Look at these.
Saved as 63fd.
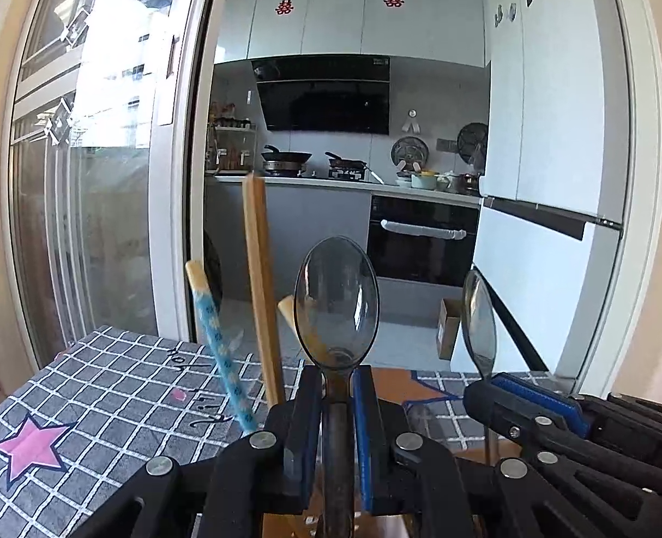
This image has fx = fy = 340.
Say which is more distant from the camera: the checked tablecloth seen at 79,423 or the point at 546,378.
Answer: point at 546,378
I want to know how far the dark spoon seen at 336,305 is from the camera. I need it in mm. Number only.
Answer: 129
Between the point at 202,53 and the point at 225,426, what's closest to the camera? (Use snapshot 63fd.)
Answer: point at 225,426
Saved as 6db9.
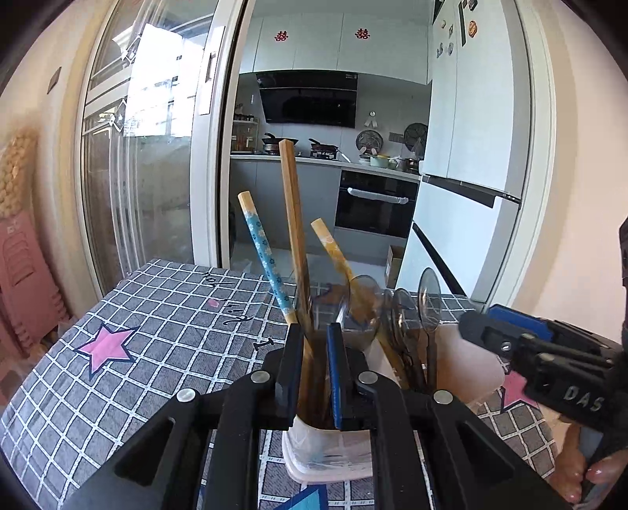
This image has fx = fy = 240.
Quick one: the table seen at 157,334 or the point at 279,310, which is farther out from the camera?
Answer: point at 279,310
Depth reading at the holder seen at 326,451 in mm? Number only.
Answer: 114
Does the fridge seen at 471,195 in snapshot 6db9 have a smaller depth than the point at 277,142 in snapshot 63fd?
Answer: yes
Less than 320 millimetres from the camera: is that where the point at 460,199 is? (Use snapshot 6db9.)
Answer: no
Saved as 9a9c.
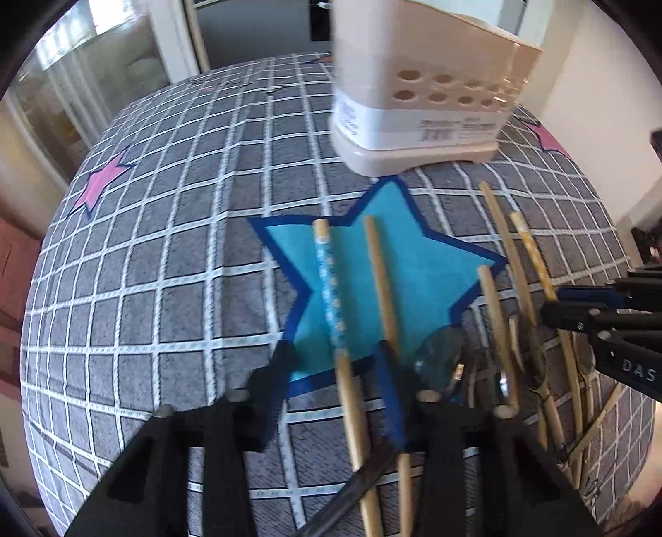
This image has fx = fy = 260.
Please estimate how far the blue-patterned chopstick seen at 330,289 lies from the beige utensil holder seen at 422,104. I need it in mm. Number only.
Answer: 129
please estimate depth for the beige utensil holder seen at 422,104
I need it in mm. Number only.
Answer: 123
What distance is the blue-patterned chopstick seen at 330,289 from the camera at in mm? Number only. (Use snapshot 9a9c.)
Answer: 138
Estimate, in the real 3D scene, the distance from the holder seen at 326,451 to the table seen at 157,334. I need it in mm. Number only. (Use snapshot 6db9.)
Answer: 302
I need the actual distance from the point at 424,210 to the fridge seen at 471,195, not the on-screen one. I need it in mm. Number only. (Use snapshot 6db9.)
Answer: 543
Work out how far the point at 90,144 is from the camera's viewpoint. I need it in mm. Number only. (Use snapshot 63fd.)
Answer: 475
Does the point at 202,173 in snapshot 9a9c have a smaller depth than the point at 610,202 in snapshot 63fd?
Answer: yes
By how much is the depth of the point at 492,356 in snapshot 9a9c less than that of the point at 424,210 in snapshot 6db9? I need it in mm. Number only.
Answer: 983
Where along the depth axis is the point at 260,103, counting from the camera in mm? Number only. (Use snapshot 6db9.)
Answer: 1945
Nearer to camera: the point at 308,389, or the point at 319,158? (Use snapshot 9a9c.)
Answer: point at 308,389
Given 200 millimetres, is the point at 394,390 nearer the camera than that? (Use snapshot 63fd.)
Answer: no
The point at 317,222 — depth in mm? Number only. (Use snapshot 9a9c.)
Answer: 153
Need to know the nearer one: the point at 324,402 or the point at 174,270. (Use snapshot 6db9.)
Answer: point at 324,402
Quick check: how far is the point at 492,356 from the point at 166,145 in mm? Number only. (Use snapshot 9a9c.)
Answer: 347
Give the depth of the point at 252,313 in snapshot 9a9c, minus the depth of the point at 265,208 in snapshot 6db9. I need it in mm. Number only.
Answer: -1792
